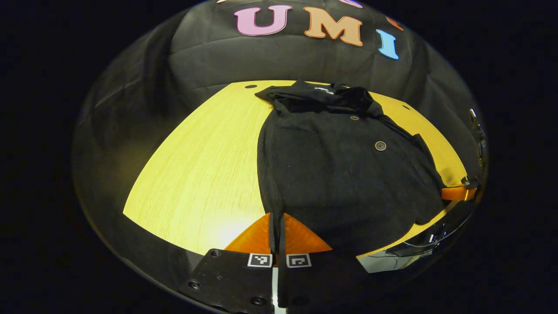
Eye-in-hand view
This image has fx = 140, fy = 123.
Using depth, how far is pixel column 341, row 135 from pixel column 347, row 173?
10.1 centimeters
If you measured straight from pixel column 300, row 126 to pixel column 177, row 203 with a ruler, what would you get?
26.5 centimeters
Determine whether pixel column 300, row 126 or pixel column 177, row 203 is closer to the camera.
pixel column 177, row 203
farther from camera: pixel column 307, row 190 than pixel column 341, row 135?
nope
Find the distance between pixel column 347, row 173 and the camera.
18.0 centimeters
